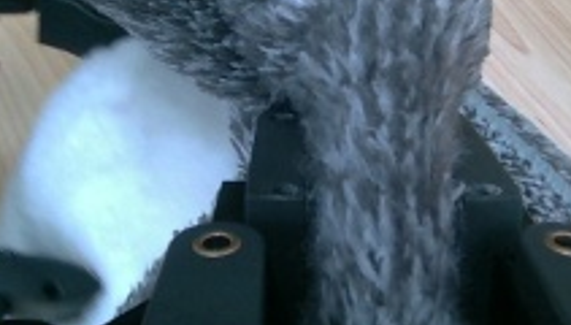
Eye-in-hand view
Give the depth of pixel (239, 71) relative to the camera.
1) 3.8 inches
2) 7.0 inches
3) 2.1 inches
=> 1
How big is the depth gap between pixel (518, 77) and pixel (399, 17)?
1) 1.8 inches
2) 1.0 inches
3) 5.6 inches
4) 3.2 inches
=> 3
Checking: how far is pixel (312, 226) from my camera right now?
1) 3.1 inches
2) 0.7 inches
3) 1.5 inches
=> 1
